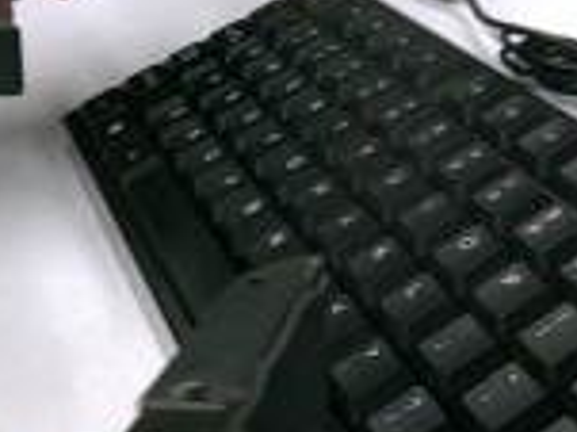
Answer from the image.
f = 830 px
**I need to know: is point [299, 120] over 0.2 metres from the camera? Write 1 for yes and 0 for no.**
1

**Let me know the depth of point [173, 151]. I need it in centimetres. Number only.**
29.9

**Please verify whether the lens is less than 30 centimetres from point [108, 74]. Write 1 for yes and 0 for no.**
0

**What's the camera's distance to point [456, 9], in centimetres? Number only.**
34.9

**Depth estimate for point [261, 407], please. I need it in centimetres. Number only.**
7.3

